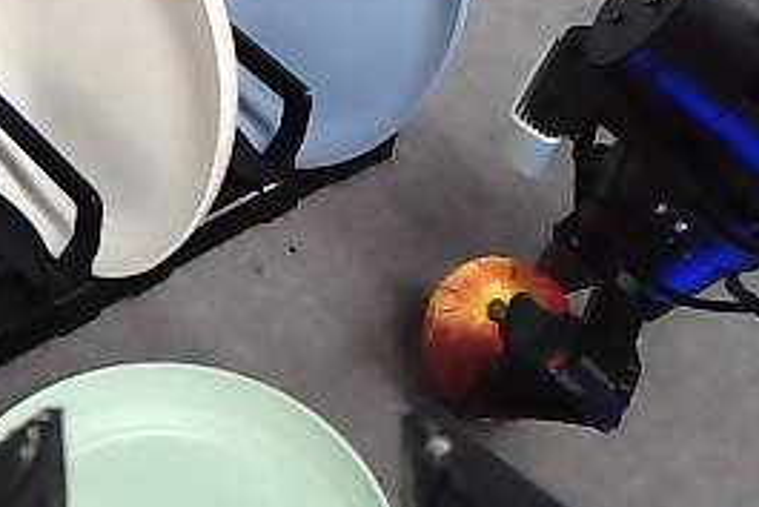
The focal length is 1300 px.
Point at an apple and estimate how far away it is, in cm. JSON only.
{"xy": [474, 299], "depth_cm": 60.4}
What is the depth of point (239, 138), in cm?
71.7
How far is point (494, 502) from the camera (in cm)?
10.7
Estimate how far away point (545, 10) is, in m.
0.86
